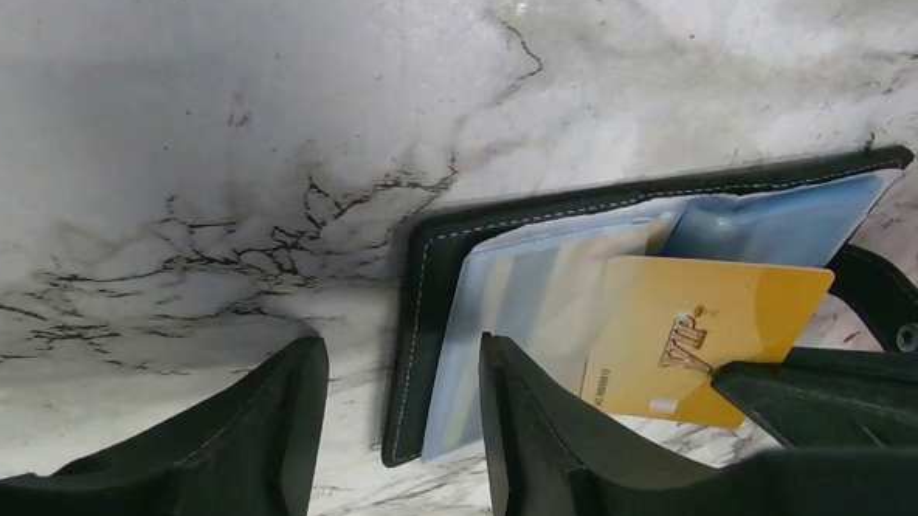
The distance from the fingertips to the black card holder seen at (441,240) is 0.03m.
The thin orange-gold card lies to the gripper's right.
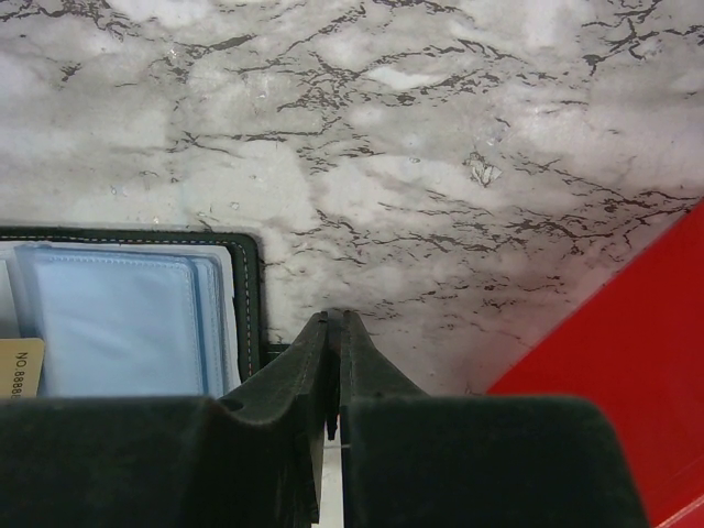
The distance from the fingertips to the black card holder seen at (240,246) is 0.04m.
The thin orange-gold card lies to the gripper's left.
